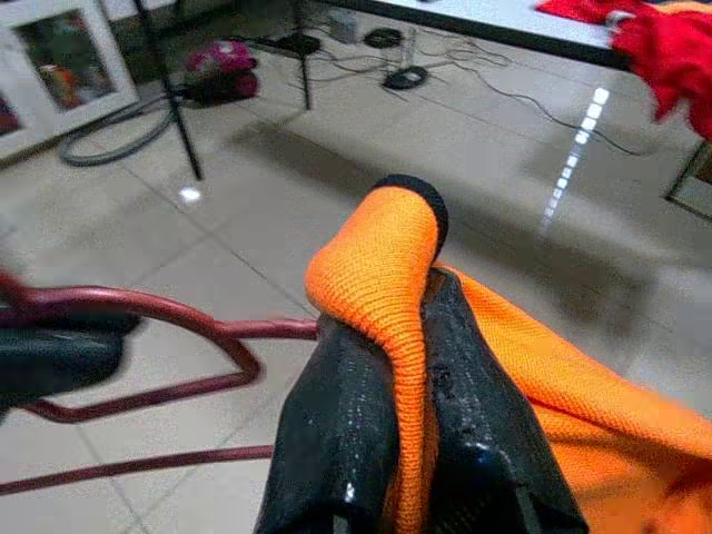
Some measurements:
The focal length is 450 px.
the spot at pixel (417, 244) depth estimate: 8.1 centimetres.
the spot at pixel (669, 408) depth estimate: 10.3 centimetres.
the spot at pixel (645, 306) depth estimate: 103.7 centimetres.
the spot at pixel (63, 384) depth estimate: 12.1 centimetres.
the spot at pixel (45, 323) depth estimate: 12.5 centimetres.
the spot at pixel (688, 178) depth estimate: 131.7 centimetres.
